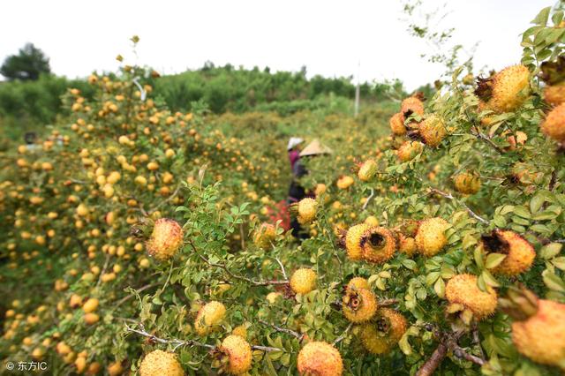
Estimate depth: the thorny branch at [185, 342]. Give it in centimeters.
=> about 31 centimeters
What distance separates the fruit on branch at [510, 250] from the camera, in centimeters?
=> about 24 centimeters
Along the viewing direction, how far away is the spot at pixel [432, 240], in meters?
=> about 0.30 meters
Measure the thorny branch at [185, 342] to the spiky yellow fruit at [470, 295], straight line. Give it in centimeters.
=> about 24 centimeters
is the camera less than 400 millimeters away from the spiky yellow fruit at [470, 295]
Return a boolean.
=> true
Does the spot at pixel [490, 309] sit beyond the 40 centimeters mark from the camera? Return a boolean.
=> false
